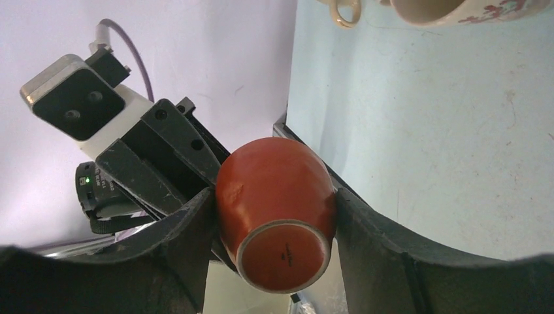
Q1. Sanity check: how long is the small red cup located at (x=274, y=186) really? Tell me briefly.
A1. 7.1 cm end to end.

Q2. How broad is the small red cup located at (x=274, y=186)? Tell me briefly.
A2. That'd be about 5.1 cm.

Q3. Say which is more distant from the camera: the tan cup located at (x=426, y=13) or the small red cup located at (x=274, y=186). Tell me briefly.
A3. I'd go with the tan cup.

